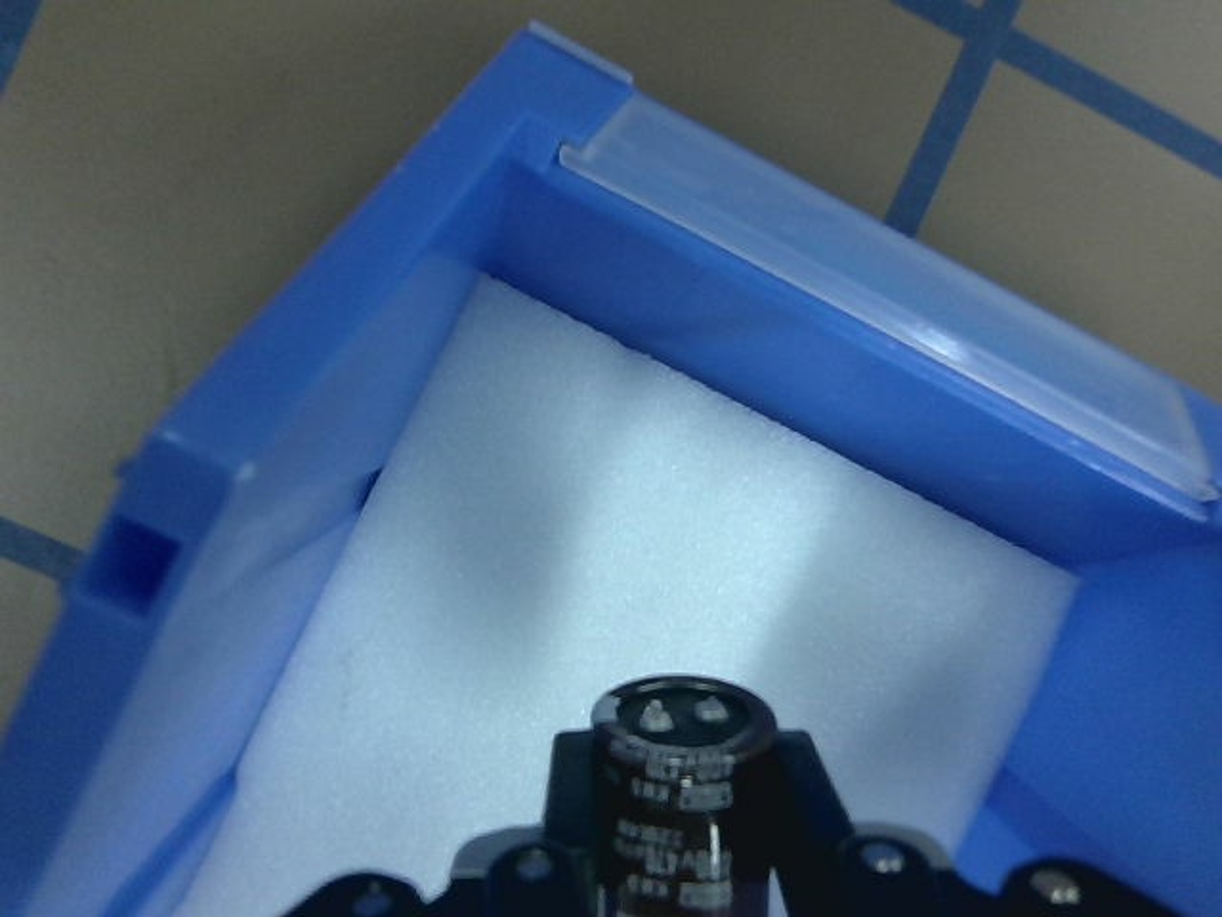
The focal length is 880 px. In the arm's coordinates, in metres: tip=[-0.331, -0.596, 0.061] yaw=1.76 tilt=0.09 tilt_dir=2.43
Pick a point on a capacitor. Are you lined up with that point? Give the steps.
Capacitor: at (680, 740)
Going straight down, the gripper lands at: (682, 784)
Gap right in the image ≈ -0.004 m
Gap up in the image ≈ 0.018 m
Image right, in the arm's axes = (cos(yaw), sin(yaw)) = (cos(1.76), sin(1.76)) = (-0.188, 0.982)
Image up, in the arm's axes = (-sin(yaw), cos(yaw)) = (-0.982, -0.188)
Move = gap right * image right + gap up * image up = -0.004 * (-0.188, 0.982) + 0.018 * (-0.982, -0.188) = (-0.017, -0.007) m
New position = tip + move = (-0.331, -0.596) + (-0.017, -0.007) = (-0.348, -0.603) m
Distance to move = sqrt((-0.017)^2 + (-0.007)^2) = 0.018 m
Lined up (within 0.02 m)? 0.018 < 0.02, so yes
